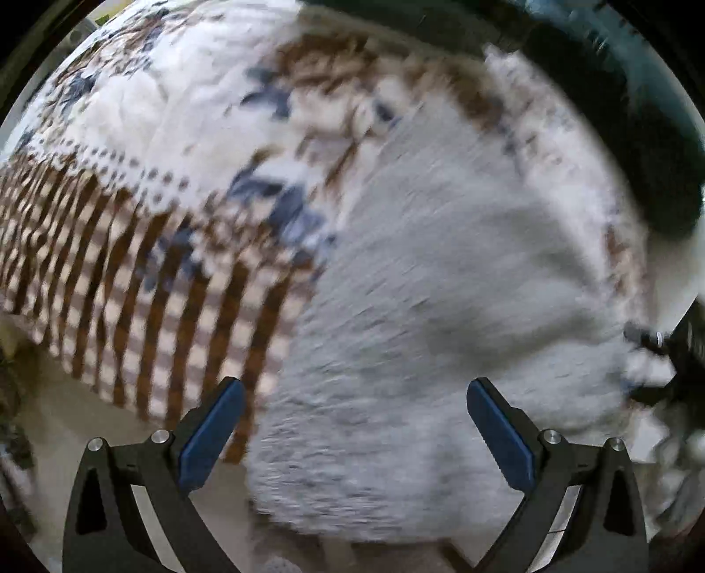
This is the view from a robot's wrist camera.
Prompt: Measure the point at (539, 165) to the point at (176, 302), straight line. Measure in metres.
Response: 0.443 m

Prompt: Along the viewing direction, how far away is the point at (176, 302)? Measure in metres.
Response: 0.182 m

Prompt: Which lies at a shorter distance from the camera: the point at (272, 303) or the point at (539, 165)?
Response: the point at (272, 303)

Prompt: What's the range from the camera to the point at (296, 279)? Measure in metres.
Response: 0.209 m

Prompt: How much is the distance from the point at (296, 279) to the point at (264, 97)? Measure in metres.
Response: 0.196 m

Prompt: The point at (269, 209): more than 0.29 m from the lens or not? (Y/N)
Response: N

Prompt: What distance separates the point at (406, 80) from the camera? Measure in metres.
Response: 0.232 m

